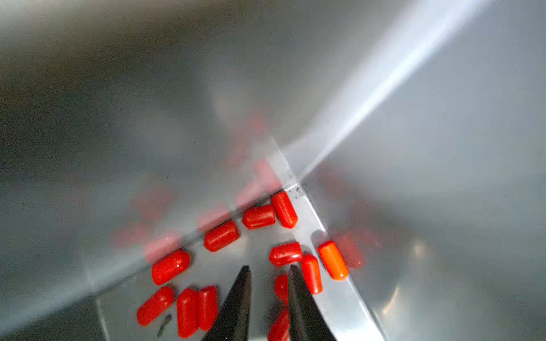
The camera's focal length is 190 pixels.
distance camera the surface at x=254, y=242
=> about 11.6 centimetres
